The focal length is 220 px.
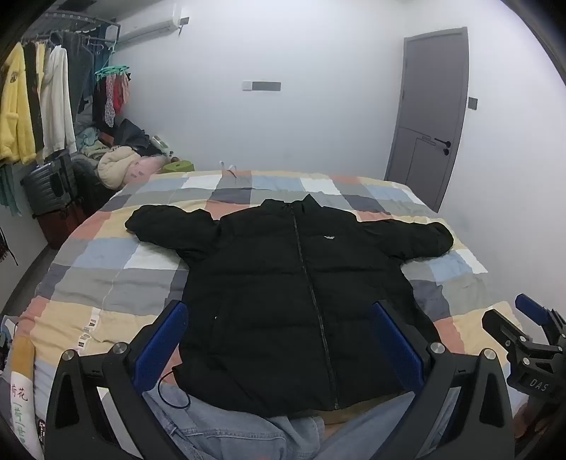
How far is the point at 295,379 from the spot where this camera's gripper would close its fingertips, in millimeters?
260

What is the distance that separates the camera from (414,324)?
40.9 cm

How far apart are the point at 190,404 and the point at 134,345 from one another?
0.961ft

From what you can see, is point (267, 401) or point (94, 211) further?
point (94, 211)

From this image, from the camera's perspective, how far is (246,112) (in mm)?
1755

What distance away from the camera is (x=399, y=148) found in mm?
1854

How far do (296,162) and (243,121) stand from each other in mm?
666

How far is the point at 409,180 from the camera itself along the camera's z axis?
1747 mm

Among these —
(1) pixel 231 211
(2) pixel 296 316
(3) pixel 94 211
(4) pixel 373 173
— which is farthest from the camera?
(4) pixel 373 173

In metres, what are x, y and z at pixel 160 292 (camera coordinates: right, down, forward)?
(-0.300, 0.140, 0.488)

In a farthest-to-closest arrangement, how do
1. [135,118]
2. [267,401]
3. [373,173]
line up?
[373,173] → [135,118] → [267,401]

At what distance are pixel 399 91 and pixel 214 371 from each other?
255.1cm

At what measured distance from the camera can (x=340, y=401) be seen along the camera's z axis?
26.6 centimetres

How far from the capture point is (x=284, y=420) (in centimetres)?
24.3

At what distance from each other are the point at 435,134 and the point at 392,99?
0.692 meters

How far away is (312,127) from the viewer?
6.136 ft

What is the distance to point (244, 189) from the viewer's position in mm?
998

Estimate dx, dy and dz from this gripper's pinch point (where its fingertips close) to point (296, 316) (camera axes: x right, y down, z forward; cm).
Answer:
(3.7, 12.4, 28.6)

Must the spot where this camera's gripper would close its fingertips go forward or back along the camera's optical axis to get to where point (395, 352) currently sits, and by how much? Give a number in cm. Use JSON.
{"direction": "back", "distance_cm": 5.2}

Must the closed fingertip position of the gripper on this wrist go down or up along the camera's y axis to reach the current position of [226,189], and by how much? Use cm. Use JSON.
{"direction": "up", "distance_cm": 26.2}

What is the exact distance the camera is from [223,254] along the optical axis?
574 millimetres

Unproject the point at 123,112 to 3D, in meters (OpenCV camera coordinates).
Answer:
(-1.577, -1.278, 1.532)

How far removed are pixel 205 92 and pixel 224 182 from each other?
4.084 feet

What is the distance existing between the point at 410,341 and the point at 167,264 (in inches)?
24.49

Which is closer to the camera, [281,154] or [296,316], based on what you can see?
[296,316]

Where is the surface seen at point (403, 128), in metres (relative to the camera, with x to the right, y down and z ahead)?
(1.255, -1.096, 1.728)
